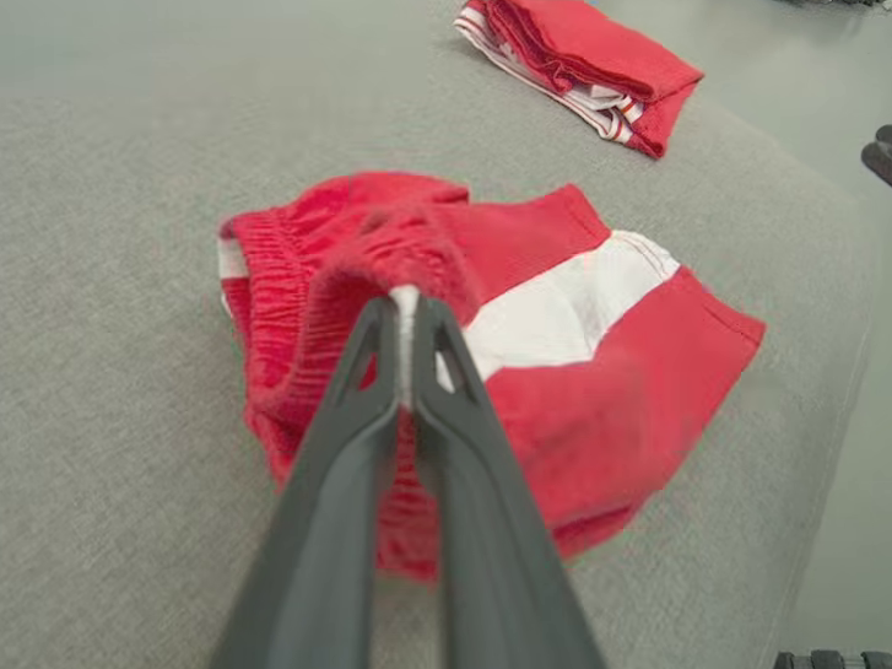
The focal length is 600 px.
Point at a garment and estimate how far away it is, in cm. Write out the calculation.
Pixel: (587, 61)
Endpoints: (470, 0), (677, 116)
Size in pixels = sqrt((677 - 470)^2 + (116 - 0)^2) = 237 px
Actual size: about 19.2 cm
Depth = focal length * actual size / size in pixels = 600 * 19.2 / 237 = 48.6 cm
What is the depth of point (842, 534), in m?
0.67
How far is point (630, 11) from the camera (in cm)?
185.1
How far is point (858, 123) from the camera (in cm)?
165.1
